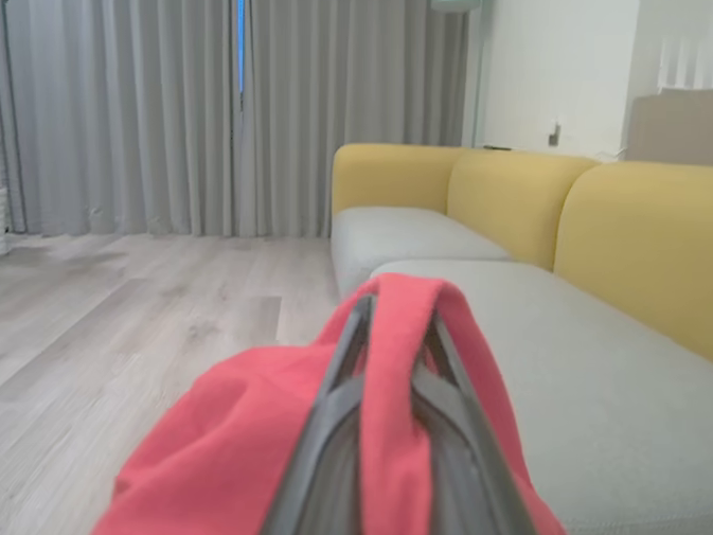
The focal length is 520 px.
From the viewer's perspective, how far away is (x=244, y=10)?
3236mm

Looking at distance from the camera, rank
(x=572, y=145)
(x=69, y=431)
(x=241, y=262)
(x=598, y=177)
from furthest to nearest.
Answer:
(x=241, y=262) > (x=572, y=145) > (x=598, y=177) > (x=69, y=431)

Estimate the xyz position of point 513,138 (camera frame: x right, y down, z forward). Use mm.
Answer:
(822, -679, 2667)

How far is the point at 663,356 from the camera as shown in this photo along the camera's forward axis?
0.86 meters

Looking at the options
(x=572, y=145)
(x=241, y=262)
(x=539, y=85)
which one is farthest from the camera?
(x=241, y=262)

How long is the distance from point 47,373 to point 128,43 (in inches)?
95.39

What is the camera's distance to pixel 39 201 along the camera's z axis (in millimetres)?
3339

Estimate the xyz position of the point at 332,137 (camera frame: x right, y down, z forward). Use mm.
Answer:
(-158, -865, 3457)

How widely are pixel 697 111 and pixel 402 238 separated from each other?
980 millimetres

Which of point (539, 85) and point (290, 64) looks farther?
point (290, 64)

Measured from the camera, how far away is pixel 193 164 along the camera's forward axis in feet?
11.15

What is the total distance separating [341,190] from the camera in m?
2.75

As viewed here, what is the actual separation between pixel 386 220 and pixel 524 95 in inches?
39.76

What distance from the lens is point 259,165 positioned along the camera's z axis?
3.45 metres

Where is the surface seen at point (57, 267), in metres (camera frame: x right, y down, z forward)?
(-1.474, 0.000, 2.634)

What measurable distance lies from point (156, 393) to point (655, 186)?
1.38 metres

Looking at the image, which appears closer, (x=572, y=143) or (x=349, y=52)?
(x=572, y=143)

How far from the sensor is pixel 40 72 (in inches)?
124.97

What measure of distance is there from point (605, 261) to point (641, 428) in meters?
0.77

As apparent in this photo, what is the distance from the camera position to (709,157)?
4.427 feet

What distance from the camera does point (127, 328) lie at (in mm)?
1885

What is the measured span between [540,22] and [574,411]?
221.4 centimetres

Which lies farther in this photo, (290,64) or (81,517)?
(290,64)
